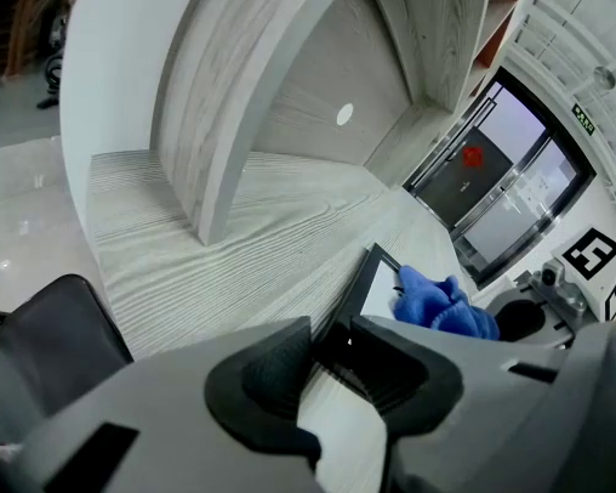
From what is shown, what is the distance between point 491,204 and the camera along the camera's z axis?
1.657m

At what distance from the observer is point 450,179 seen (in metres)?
1.931

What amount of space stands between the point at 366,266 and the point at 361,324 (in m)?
0.081

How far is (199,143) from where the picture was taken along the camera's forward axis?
0.085 meters

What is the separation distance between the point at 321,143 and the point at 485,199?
8.800 ft

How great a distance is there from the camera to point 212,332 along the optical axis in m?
0.085

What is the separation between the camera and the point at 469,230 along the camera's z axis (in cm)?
193.7

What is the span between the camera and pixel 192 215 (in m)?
0.111

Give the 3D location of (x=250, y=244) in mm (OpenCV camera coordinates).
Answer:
(-42, -1, 133)

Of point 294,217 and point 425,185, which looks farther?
point 425,185

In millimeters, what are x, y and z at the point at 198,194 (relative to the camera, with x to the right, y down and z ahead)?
(-65, -29, 98)

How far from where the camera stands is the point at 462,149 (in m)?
1.701

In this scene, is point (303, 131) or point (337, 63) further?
point (303, 131)

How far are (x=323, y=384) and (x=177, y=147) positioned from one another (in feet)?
0.593

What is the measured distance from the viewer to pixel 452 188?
1.953 m

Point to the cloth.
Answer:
(440, 302)

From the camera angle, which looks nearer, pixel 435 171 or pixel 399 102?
pixel 399 102
